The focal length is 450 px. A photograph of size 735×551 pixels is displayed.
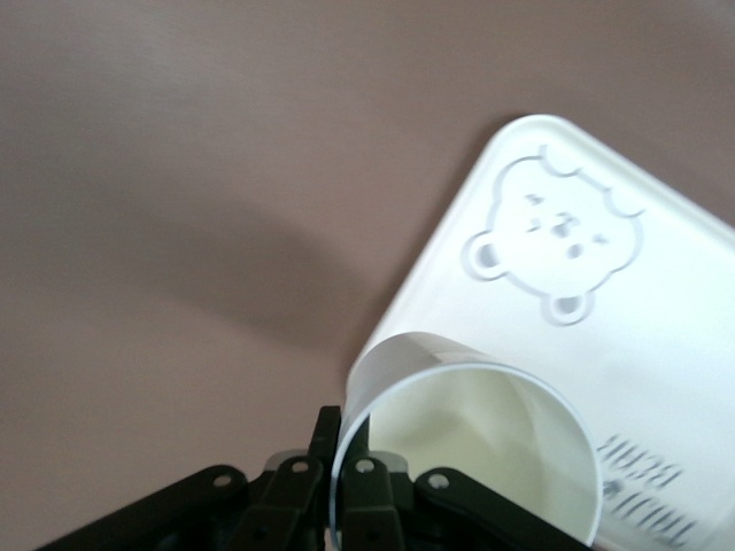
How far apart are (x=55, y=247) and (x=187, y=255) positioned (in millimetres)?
82

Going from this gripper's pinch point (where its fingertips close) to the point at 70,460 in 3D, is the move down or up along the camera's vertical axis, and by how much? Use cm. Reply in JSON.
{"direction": "down", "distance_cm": 6.2}

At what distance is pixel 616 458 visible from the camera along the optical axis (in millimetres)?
311

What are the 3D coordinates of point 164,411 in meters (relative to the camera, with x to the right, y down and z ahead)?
(-0.139, 0.088, 0.299)

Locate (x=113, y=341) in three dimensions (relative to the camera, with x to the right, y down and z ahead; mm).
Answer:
(-168, 40, 288)

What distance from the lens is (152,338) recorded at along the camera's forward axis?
28.8 centimetres

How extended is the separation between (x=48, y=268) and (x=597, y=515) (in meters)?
0.32

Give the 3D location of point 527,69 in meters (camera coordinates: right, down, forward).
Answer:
(0.093, -0.125, 0.262)

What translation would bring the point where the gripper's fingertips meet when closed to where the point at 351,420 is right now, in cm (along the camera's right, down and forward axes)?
(0.5, -2.0, -3.0)

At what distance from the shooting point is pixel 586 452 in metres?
0.15

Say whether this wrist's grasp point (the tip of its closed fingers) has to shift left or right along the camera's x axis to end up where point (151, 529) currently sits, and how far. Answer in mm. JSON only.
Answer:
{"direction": "left", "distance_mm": 37}

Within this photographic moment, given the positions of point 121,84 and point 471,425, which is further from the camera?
point 121,84

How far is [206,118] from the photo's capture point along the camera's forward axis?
0.863 ft

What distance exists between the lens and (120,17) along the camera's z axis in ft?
0.82

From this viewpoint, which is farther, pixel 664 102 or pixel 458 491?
pixel 664 102

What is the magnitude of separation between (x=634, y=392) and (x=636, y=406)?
0.45 inches

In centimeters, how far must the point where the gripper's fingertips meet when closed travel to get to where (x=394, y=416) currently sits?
5.8

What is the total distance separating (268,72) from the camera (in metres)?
0.26

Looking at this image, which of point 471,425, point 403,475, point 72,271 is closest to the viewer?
point 403,475

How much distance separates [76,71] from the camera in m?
0.26

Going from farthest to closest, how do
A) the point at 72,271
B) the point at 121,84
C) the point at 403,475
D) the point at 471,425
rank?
the point at 72,271 > the point at 121,84 > the point at 471,425 > the point at 403,475

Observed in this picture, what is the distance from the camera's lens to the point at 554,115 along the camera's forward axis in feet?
0.88

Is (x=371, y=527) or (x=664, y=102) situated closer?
(x=371, y=527)

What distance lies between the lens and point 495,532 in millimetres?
94

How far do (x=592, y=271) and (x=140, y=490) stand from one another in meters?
0.34

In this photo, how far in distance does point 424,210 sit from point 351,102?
7.8 centimetres

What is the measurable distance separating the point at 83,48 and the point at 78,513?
307 millimetres
